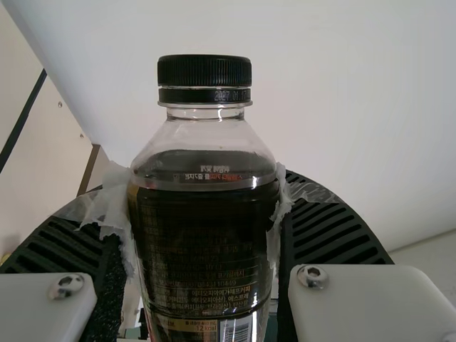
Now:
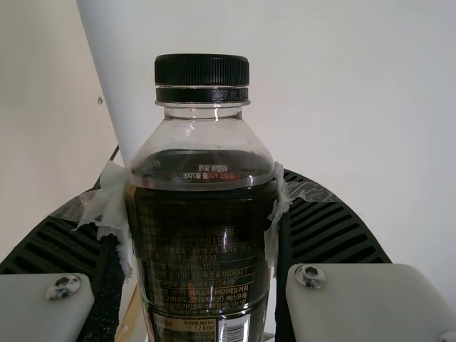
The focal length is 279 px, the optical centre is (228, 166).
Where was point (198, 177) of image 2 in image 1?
moved
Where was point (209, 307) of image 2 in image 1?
moved
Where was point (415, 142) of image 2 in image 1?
[396, 10]
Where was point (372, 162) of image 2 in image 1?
[345, 47]
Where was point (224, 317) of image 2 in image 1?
moved
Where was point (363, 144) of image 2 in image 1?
[333, 22]
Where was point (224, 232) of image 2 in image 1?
moved
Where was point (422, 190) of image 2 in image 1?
[404, 77]
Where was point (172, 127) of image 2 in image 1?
moved
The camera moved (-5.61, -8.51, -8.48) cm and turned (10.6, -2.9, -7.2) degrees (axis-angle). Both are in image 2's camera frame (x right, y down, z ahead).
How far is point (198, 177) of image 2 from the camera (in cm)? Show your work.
Same point in image 1: it moved, so can't triangulate
Depth by eye ~ 9.5 cm
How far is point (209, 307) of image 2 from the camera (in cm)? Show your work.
Same point in image 1: it moved, so can't triangulate
Depth by eye ~ 10.1 cm
